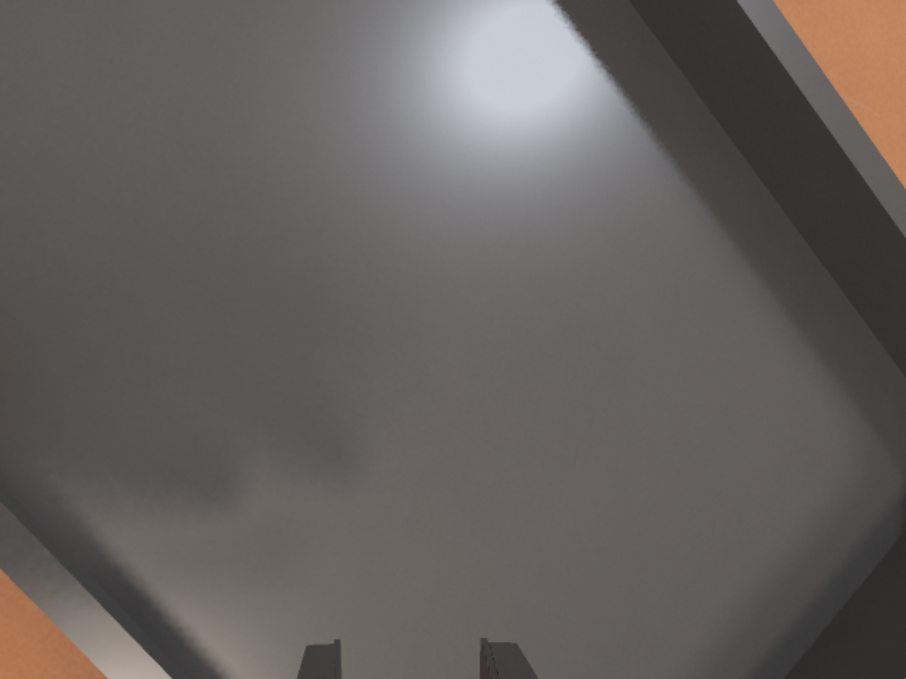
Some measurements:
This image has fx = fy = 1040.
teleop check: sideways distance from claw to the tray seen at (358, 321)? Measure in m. Left by 0.005 m.
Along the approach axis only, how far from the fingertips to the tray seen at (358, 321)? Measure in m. Approximately 0.059 m.
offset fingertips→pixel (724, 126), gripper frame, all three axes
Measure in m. Right by 0.069 m; up by 0.064 m; forward by 0.091 m.
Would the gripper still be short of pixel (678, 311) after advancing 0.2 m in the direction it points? No.
